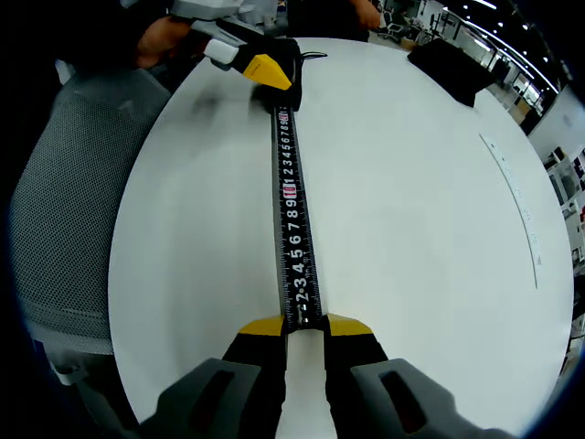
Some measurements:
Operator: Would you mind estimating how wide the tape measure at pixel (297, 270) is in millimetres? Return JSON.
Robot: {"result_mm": 23}
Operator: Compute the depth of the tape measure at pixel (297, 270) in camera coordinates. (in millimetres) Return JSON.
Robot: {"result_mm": 128}
